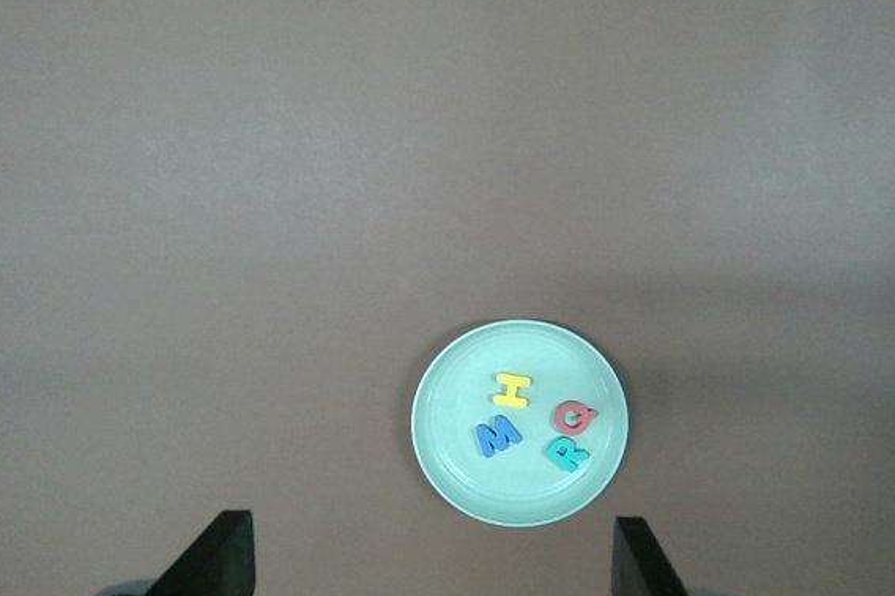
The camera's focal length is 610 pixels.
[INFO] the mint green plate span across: 19.8 centimeters.
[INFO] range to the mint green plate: 59.1 centimeters.
